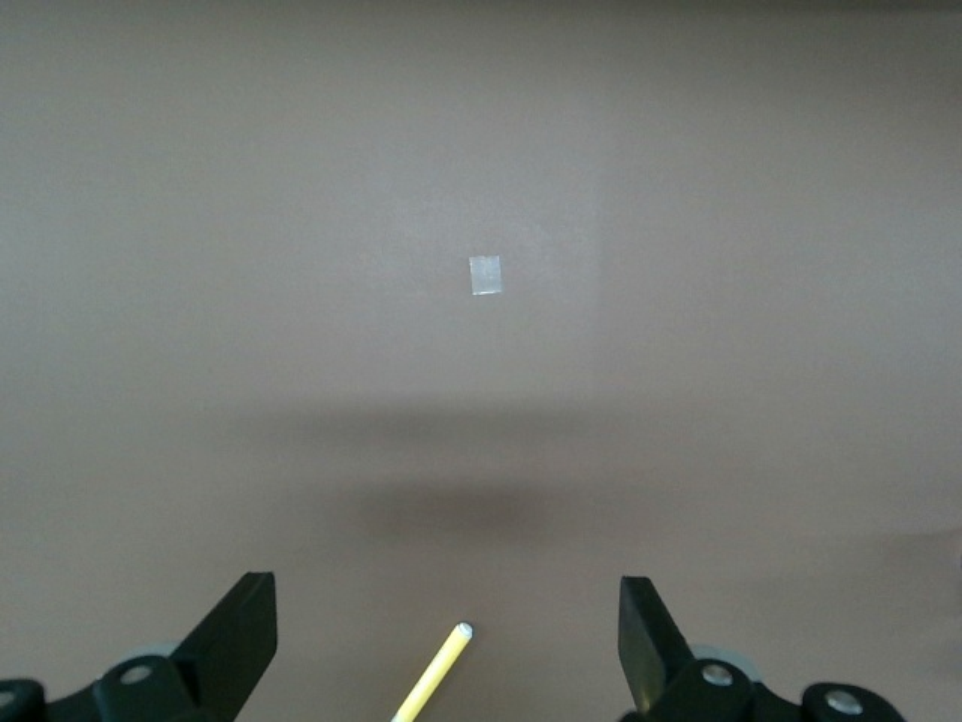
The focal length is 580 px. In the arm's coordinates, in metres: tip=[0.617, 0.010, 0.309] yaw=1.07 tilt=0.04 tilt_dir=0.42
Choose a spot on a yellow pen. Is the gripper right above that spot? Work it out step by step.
Yellow pen: pixel (462, 632)
Where the gripper would land: (461, 401)
Offset right in the image ≈ -0.004 m
Offset up in the image ≈ -0.193 m
Image right, in the arm's axes = (cos(yaw), sin(yaw)) = (cos(1.07), sin(1.07)) = (0.480, 0.877)
Image up, in the arm's axes = (-sin(yaw), cos(yaw)) = (-0.877, 0.480)
Move = offset right · image right + offset up · image up = -0.004 · (0.480, 0.877) + (-0.193) · (-0.877, 0.480) = (0.167, -0.096) m
Target = tip + move = (0.617, 0.010) + (0.167, -0.096) = (0.784, -0.086) m
Distance to move = √(0.167² + (-0.096)²) = 0.193 m
Lined up (within 0.02 m)? 0.193 ≥ 0.02, so no
